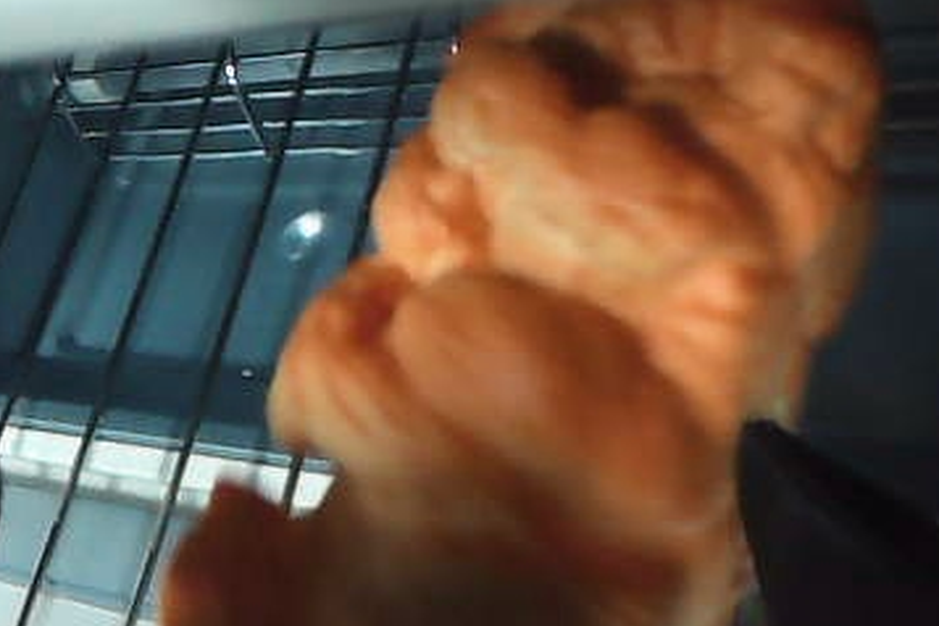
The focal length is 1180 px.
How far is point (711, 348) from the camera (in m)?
0.122
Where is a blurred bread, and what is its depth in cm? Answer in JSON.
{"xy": [561, 395], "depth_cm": 12.0}
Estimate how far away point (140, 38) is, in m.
0.068
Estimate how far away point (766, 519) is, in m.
0.113
